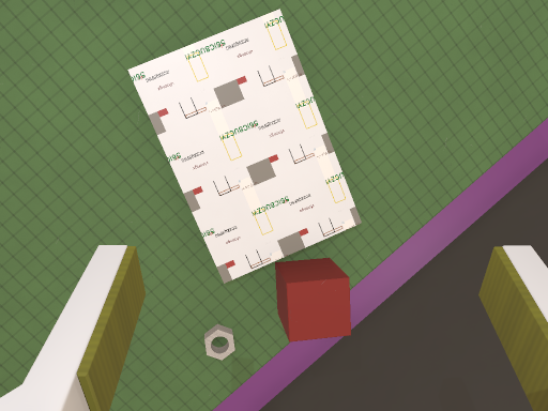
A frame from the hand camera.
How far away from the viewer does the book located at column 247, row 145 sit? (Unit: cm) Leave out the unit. 41.7
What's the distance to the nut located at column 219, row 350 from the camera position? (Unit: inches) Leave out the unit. 17.7
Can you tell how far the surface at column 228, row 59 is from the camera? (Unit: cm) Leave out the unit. 40.5
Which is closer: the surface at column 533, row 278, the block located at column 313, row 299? surface at column 533, row 278
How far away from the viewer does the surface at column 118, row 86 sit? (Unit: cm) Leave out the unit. 41.1
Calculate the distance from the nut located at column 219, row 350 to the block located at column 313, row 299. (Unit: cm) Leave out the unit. 11.5
